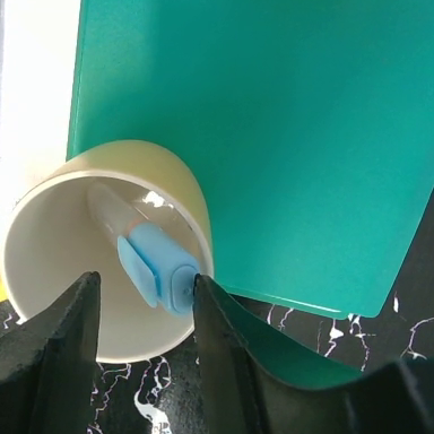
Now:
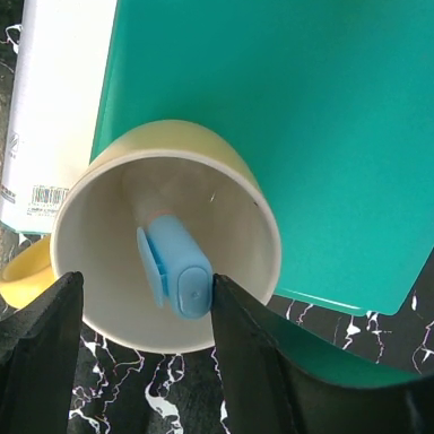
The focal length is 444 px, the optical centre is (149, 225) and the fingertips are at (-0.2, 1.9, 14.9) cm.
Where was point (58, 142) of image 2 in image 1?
[33, 157]
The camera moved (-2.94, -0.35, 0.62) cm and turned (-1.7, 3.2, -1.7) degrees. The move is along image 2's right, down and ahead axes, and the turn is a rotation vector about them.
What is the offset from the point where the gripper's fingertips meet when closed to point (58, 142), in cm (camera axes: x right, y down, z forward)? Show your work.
Same point in image 1: (33, 157)
Lens distortion: small
Without the rotation = (33, 157) rotated by (1.7, -3.2, 1.7) degrees = (8, 138)
Shift in x = 8 − 58 = -50 px
Pixels from centre = 8 − 149 = -141 px
Depth = (focal length × move right − pixels from centre × move ahead) ÷ shift = (444 × (-2.94) − (-141) × 0.62) ÷ (-50) = (-1305.36 − (-87.42)) ÷ (-50) = -1217.94 ÷ (-50) = 24.4 cm
Right of the camera = (x − centre x) × depth ÷ focal length = (58 − 149) × 24.4 ÷ 444 = -5.0 cm
Down from the camera = (y − centre y) × depth ÷ focal length = (142 − 225) × 24.4 ÷ 444 = -4.6 cm
Offset = (right, down, depth) − fingertips = (-5.0, -4.6, 24.4) − (-0.2, 1.9, 14.9) = (-4.8, -6.5, 9.5) cm
Would closing now pinch that exact spot? no
